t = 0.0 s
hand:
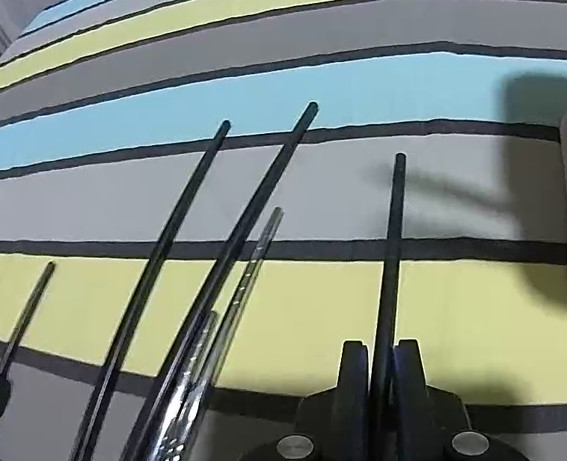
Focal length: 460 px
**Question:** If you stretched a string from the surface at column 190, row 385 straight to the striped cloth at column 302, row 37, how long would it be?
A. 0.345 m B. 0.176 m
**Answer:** B.

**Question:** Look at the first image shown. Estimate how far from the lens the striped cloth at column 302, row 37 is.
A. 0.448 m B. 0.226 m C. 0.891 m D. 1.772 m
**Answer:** B.

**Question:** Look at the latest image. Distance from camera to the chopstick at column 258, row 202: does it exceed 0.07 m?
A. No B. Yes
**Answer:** B.

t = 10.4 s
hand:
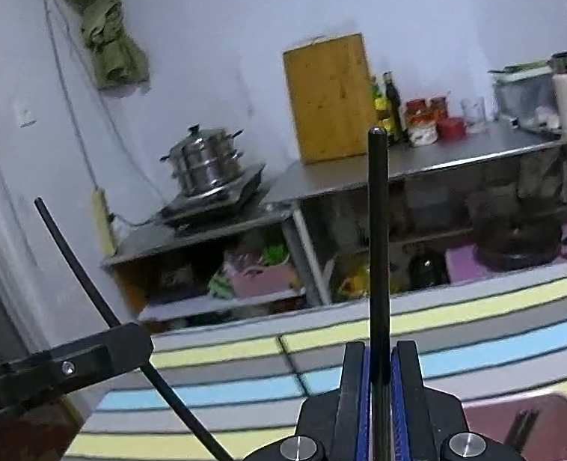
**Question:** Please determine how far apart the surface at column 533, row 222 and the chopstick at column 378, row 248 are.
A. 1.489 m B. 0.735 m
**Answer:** A.

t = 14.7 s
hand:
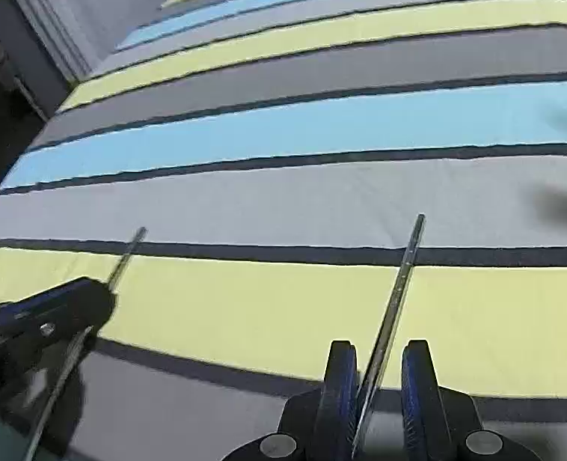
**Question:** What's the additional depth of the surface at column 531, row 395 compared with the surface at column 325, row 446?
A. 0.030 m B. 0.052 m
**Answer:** A.

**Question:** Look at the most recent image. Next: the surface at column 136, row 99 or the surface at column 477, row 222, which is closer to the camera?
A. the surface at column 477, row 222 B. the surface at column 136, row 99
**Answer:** A.

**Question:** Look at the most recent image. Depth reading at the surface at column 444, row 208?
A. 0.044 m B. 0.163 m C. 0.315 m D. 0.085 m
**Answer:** B.

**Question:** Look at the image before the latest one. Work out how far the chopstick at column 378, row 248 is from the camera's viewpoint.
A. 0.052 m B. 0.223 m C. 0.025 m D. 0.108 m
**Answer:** D.

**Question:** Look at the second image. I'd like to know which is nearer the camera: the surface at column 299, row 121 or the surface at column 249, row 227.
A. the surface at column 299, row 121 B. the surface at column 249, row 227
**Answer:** B.

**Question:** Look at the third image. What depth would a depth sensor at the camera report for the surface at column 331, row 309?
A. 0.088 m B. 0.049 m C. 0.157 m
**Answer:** C.

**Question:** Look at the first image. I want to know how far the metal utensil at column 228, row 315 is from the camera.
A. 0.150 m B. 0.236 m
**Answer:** A.

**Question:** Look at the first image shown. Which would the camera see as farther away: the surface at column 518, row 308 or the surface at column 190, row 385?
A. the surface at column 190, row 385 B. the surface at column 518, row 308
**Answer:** A.

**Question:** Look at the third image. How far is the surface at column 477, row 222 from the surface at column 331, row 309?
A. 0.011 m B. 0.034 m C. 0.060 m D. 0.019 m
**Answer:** C.

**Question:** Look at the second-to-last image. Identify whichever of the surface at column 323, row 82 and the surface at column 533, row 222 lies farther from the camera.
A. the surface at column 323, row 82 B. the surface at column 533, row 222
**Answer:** A.

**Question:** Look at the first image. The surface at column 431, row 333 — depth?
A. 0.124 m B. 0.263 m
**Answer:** A.

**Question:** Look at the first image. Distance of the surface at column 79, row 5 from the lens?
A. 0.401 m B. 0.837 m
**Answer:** A.

